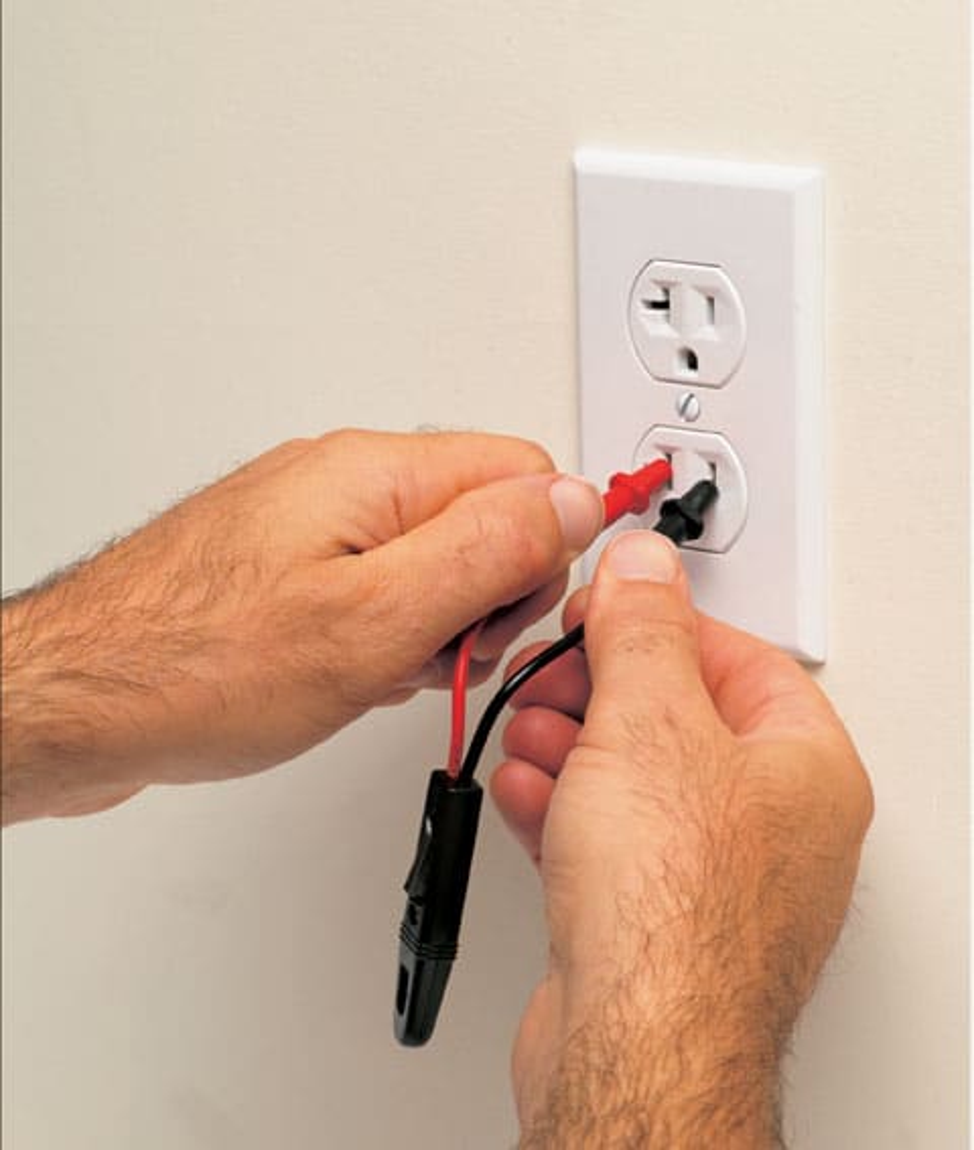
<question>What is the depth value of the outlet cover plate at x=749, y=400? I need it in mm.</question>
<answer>around 703 millimetres</answer>
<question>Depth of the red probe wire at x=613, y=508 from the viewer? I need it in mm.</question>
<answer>around 710 millimetres</answer>
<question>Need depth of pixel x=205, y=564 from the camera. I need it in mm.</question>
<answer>around 720 millimetres</answer>
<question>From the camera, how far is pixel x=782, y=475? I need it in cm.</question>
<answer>around 70.3 centimetres</answer>
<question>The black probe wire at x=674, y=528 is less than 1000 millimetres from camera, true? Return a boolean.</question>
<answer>true</answer>
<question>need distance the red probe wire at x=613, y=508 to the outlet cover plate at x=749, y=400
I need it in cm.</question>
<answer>around 3.9 centimetres</answer>
